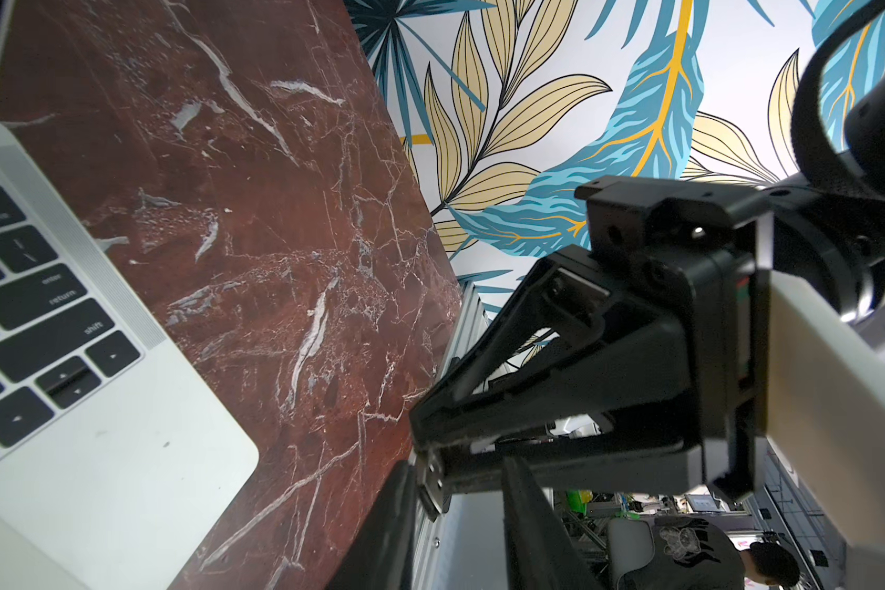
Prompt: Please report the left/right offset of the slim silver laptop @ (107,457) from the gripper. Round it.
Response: 17 centimetres to the left.

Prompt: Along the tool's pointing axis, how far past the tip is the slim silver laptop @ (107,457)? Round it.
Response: 5 centimetres.

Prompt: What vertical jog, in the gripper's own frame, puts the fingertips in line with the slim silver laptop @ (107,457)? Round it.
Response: 6 centimetres down.

